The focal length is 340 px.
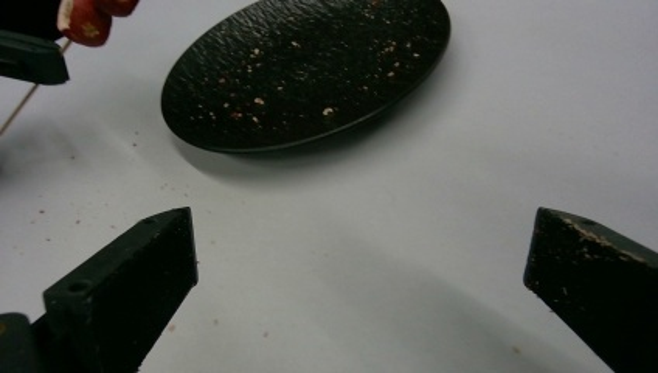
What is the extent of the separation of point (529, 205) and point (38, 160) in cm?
35.4

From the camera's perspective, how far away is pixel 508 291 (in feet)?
0.420

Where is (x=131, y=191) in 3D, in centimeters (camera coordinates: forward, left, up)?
(22.2, 13.0, -0.4)

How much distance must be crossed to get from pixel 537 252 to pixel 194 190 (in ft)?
0.605

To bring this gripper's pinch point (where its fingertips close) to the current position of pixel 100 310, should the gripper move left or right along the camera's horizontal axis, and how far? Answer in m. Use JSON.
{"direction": "left", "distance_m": 0.048}

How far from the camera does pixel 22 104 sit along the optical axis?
35.4 cm

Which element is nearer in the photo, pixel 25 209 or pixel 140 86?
pixel 25 209

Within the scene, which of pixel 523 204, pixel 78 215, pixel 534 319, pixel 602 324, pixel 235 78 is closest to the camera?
pixel 602 324

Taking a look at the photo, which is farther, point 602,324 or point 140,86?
point 140,86

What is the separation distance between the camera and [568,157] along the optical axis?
156 millimetres

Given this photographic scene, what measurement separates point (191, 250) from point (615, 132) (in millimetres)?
190

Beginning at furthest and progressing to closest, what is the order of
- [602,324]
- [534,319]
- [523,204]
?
[523,204] > [534,319] > [602,324]

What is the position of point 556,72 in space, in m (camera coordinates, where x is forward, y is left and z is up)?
(0.192, -0.131, 0.065)

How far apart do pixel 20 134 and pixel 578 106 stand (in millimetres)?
441

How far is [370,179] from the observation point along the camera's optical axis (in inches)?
7.01

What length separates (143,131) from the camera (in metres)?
0.263

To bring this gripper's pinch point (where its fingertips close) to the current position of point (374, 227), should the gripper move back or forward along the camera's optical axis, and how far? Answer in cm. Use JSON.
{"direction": "forward", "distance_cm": 4.7}

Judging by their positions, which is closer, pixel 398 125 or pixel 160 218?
pixel 160 218

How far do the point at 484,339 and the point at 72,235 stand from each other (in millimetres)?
235

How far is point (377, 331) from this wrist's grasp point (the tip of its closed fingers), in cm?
5.5

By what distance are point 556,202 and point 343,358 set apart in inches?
4.35

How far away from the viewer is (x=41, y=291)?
187mm

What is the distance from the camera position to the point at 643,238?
5.00 inches

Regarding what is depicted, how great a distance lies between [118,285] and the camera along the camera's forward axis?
6.2cm

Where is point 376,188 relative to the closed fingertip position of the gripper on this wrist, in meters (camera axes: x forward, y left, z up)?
(0.061, -0.016, 0.005)

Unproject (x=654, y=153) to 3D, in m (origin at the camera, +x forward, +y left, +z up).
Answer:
(0.147, -0.143, 0.014)

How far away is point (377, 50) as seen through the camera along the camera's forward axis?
22.6 centimetres
